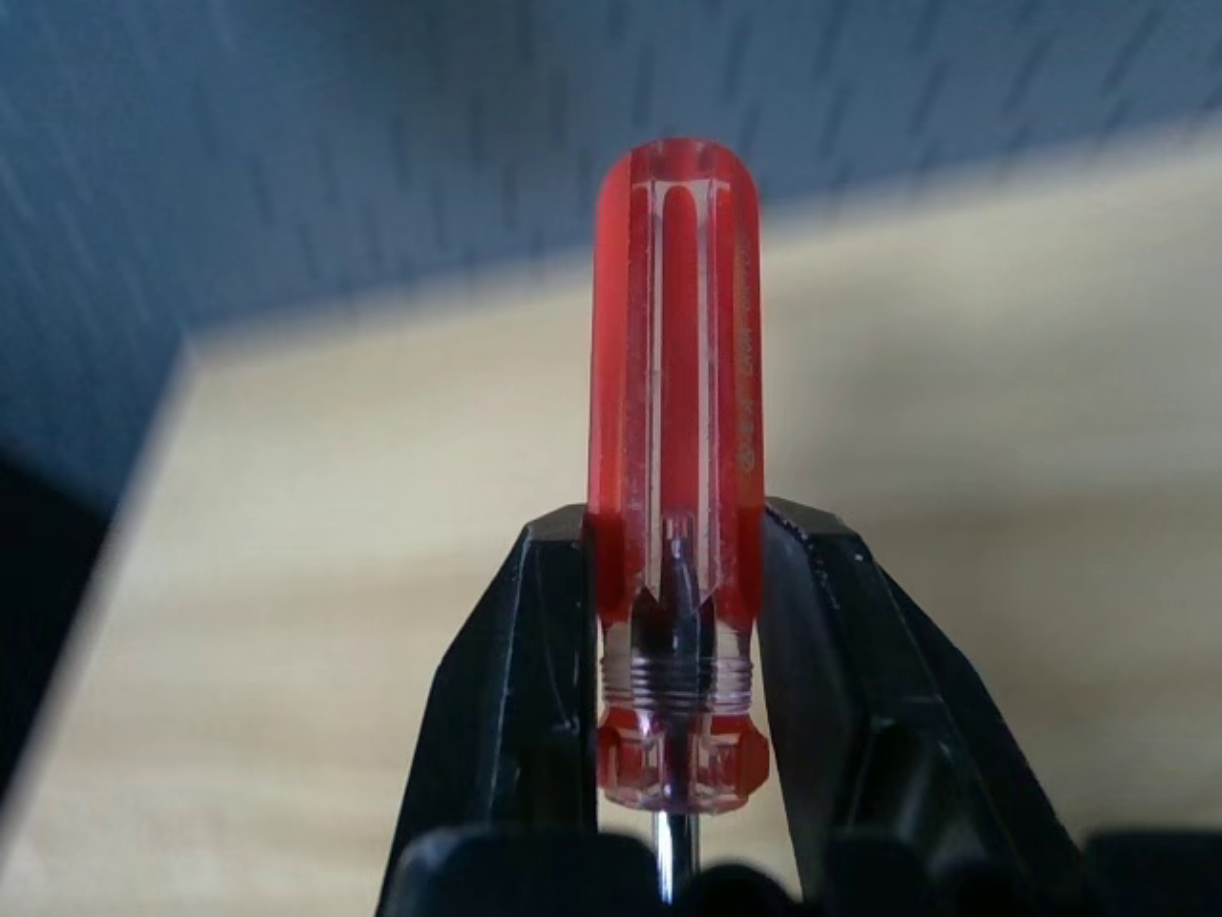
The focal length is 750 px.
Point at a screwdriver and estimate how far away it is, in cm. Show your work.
Position in the image: (676, 434)
Edges: (586, 522), (760, 518)
Size in pixels = √((760 - 586)² + (522 - 518)²) = 174 px
Real size ≈ 2.3 cm
Distance = focal length × real size / size in pixels = 750 × 2.3 / 174 = 9.9 cm
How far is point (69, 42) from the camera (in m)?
0.204
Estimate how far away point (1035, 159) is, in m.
0.215
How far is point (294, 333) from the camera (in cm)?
29.9
